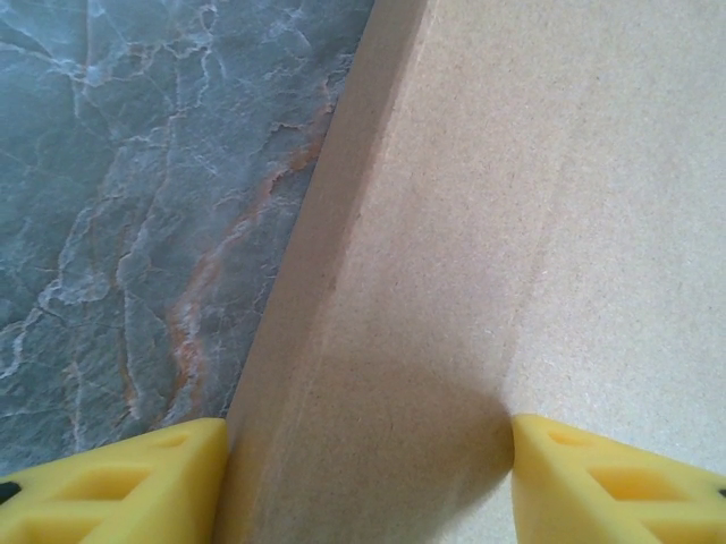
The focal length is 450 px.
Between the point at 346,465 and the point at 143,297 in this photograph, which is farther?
the point at 143,297

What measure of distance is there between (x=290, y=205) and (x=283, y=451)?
0.226 ft

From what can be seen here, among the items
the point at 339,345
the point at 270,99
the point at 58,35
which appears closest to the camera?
the point at 339,345

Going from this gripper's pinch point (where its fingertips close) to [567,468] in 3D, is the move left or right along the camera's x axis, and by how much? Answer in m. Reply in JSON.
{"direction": "right", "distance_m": 0.031}

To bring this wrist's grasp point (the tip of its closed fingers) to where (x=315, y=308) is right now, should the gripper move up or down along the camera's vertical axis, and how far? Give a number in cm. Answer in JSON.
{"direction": "up", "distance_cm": 2.9}

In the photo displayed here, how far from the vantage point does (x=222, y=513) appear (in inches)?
3.23

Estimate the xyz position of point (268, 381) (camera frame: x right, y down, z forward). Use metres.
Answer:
(-0.017, 0.021, 0.085)

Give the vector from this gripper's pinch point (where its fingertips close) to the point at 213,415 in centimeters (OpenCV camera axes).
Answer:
(-3.8, 0.2, 2.1)

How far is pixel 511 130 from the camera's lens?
0.088 m

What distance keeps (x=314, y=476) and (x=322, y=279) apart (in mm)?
32

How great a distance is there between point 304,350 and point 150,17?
3.43 inches

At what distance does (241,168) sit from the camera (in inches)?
4.49

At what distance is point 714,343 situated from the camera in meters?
0.124

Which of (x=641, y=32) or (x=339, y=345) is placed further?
(x=641, y=32)

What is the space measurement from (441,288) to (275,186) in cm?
5.8

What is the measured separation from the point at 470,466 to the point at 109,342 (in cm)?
8.4

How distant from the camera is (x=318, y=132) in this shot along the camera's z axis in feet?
0.403

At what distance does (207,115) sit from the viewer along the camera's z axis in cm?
10.9

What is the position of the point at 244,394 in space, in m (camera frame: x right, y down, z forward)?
(-0.025, 0.027, 0.100)

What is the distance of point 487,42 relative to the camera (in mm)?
85

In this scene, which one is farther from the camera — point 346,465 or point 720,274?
point 720,274

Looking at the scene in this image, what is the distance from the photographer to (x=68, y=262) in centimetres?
9.8

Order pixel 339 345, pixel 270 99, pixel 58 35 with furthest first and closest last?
pixel 270 99, pixel 58 35, pixel 339 345

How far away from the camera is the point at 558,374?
0.311 feet

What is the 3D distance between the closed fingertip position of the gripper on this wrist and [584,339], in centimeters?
5.3

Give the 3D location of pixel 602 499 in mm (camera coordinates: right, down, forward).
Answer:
(33, 31, 60)

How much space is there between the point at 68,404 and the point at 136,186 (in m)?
0.052
